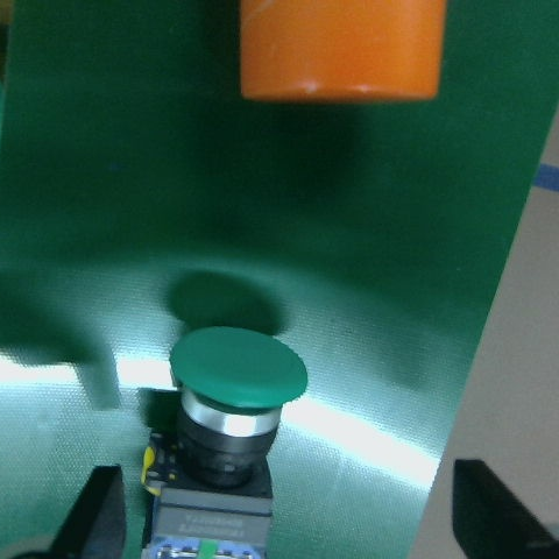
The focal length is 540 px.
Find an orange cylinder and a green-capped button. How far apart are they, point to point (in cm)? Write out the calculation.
Orange cylinder: pixel (305, 49), depth ≈ 10.6 cm
Green-capped button: pixel (238, 367), depth ≈ 13.8 cm
Gap across the image ≈ 6.9 cm
Depth gap = 13.8 - 10.6 = 3.2 cm
Distance = √(gap across the image² + depth gap²) = √(6.9² + 3.2²) = 7.6 cm
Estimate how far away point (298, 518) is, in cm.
17.8
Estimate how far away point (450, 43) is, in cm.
14.5
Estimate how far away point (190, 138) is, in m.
0.14
